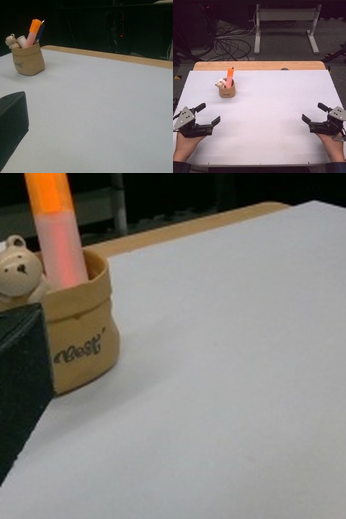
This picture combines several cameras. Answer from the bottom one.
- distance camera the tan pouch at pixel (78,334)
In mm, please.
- around 243 millimeters
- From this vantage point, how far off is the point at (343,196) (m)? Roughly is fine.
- around 1.07 meters
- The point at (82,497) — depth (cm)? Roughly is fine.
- around 20 centimeters
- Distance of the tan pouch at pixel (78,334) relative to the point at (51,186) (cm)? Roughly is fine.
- around 10 centimeters
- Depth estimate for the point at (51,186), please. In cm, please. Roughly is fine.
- around 25 centimeters
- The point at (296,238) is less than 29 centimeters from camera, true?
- no
